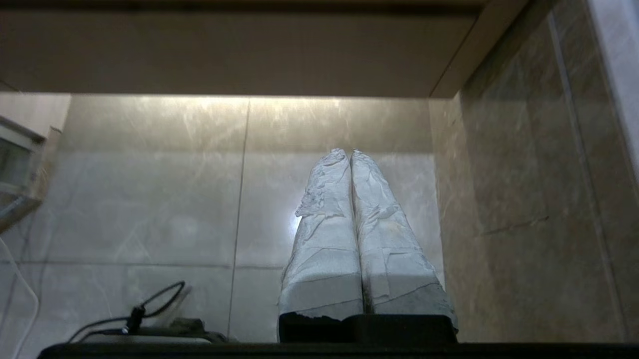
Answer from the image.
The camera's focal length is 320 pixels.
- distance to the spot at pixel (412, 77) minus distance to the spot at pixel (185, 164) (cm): -27
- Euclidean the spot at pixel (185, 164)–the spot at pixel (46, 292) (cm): 50
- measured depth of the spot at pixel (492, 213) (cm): 64
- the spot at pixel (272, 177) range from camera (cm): 96
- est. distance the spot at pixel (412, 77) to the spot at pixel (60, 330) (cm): 110
